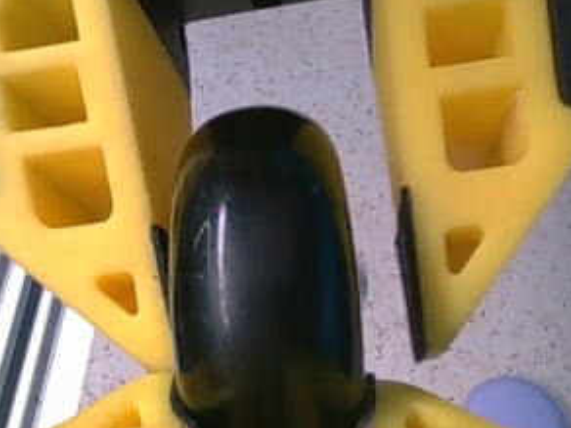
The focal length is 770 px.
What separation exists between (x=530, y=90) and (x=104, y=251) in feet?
0.19

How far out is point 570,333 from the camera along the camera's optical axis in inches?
16.05

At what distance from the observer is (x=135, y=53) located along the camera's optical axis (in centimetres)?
10.6

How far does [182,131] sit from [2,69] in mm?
35

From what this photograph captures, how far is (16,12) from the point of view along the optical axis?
0.330ft

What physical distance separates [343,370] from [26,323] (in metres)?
0.37

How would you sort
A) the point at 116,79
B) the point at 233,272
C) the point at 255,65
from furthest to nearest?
the point at 255,65 > the point at 116,79 > the point at 233,272

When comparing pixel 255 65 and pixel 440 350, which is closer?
pixel 440 350

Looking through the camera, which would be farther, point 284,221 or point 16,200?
point 16,200

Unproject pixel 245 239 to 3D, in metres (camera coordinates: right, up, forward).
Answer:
(-0.004, -0.002, 0.078)

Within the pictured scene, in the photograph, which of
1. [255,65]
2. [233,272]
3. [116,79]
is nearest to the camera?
[233,272]

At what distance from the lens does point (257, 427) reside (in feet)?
0.26

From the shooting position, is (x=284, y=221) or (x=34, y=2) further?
(x=34, y=2)

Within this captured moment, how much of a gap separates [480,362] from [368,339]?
57 millimetres

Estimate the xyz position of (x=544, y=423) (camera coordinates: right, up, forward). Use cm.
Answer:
(12.0, -9.7, 36.7)

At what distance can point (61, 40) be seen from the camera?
10.8 cm

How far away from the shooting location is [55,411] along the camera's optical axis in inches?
15.35

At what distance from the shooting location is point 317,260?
79 millimetres

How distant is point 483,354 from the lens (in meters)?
0.40

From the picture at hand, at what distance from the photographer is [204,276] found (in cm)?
7.9

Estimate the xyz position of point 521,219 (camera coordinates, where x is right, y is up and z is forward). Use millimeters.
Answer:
(29, -1, 95)

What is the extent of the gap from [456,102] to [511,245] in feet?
0.06
